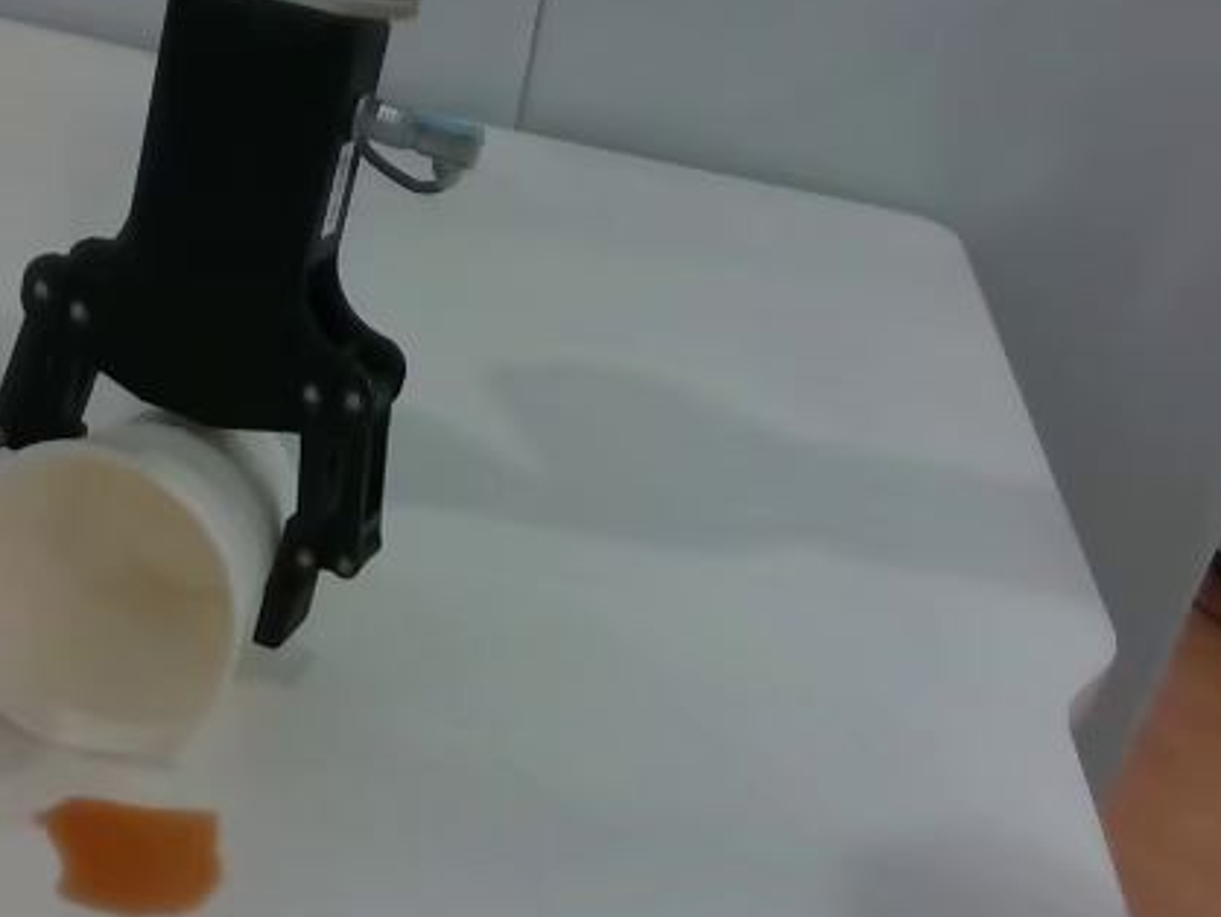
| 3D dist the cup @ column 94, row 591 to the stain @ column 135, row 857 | 6.2 cm. |
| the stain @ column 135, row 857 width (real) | 3.4 cm. |
